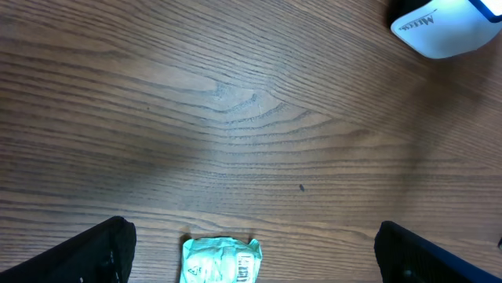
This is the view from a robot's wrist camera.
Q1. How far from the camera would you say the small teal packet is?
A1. 0.236 m

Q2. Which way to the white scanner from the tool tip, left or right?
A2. right

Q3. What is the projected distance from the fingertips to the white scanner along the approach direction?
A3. 0.202 m

